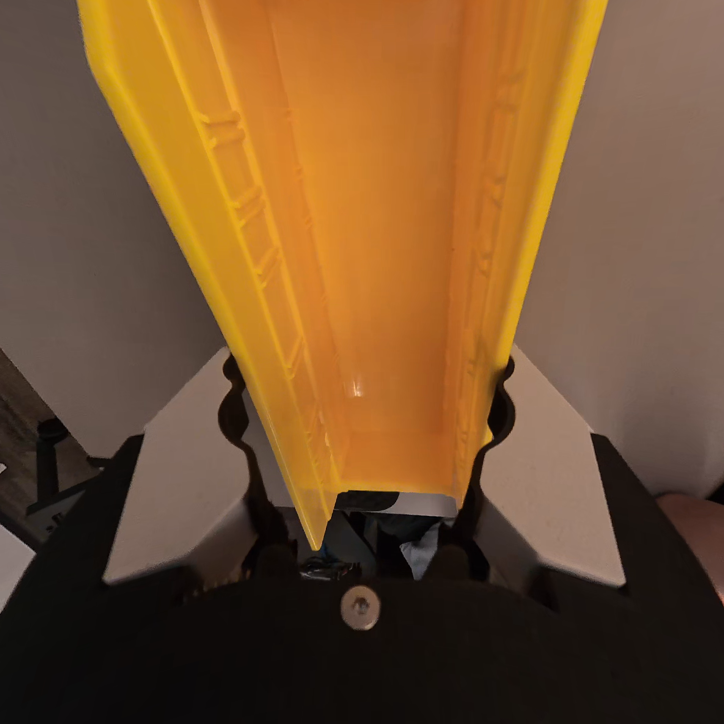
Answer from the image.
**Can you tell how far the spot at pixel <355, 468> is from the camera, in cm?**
27.6 cm

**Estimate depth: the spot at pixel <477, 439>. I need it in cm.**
15.1 cm

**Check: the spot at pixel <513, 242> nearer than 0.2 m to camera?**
Yes

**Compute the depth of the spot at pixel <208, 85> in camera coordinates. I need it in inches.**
4.4 in

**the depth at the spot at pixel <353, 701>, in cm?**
4.1 cm

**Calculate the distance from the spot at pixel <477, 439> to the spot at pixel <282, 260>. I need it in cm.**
12.1 cm

